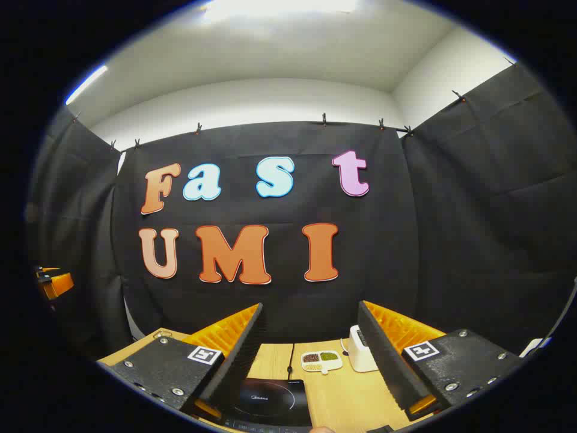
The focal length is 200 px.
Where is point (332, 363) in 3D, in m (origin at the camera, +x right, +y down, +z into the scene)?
(0.142, 0.615, 0.493)

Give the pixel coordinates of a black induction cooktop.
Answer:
[274, 400]

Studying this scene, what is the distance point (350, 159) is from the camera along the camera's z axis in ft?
3.149

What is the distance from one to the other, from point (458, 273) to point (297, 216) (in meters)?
0.849

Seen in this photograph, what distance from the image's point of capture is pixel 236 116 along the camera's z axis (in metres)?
1.672

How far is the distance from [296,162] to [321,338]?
1.021 m

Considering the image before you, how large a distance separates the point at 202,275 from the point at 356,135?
1.212 m

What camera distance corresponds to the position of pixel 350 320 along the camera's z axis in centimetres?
77.3

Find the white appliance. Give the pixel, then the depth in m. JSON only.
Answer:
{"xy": [360, 349], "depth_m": 0.417}

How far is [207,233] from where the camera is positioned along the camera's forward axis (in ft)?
2.718

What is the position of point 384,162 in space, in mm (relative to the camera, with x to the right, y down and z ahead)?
(554, -363, 981)

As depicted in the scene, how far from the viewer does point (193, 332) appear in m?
0.746

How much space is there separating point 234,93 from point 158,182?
162.7 cm

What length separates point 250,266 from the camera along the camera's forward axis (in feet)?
2.672

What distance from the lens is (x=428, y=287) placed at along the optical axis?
0.741m

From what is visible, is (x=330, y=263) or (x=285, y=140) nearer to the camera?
(x=330, y=263)

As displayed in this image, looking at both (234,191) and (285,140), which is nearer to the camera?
(234,191)

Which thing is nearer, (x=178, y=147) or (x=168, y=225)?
(x=168, y=225)

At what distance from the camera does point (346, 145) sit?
99.8 cm

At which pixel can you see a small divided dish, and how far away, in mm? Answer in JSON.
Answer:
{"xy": [321, 360], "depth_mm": 526}
